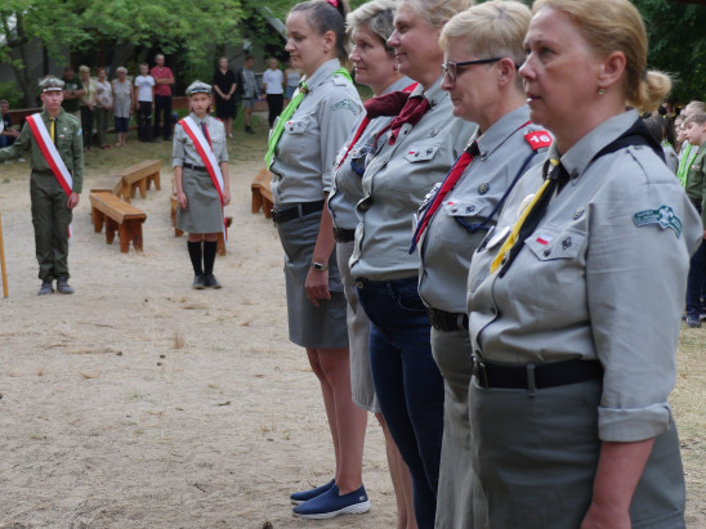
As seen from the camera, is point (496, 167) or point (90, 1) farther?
point (90, 1)

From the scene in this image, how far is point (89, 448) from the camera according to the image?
20.1 feet

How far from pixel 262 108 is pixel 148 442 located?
28.0 meters

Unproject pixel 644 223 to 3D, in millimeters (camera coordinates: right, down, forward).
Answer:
(571, -81, 2347)

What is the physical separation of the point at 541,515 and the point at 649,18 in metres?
22.2

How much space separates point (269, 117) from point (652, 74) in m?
27.4

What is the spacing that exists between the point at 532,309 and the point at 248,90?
27.5m

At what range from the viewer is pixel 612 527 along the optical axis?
7.70 feet

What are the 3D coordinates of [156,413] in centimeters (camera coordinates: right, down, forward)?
(-116, 88, 686)

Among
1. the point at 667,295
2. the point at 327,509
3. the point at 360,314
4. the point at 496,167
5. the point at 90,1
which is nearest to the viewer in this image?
the point at 667,295

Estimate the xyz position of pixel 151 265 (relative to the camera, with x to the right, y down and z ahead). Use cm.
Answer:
(-223, 1, 1289)

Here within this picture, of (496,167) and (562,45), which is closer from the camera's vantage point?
(562,45)

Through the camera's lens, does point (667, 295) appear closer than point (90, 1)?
Yes

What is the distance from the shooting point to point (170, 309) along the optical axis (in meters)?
10.3

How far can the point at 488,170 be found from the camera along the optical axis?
329cm

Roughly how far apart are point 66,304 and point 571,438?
28.6ft

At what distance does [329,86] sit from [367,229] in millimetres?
1512

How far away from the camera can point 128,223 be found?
13548 mm

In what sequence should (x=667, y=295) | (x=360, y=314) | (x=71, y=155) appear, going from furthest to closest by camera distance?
(x=71, y=155)
(x=360, y=314)
(x=667, y=295)

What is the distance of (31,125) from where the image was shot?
35.6 ft

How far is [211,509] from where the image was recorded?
5238mm

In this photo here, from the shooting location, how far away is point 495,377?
2.51m

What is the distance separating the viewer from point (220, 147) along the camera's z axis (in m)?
11.9
